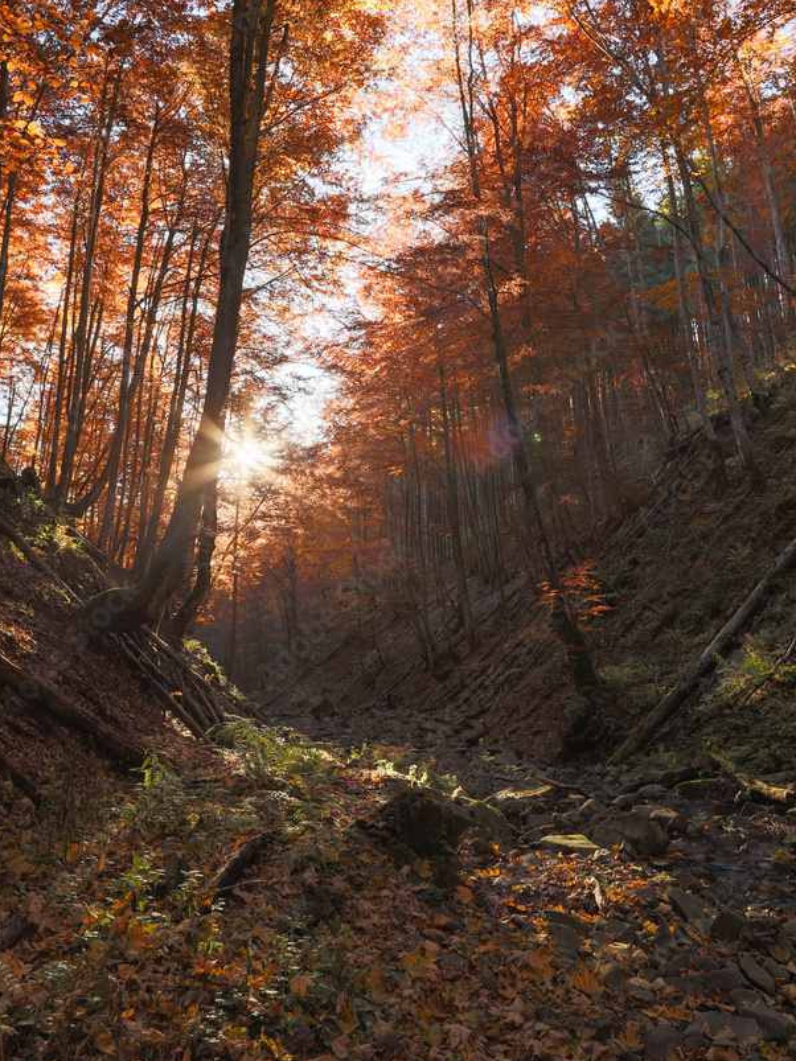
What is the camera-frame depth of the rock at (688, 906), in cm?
485.2
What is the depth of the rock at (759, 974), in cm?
396.8
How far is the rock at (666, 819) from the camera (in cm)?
651.2
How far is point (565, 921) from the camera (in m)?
4.707
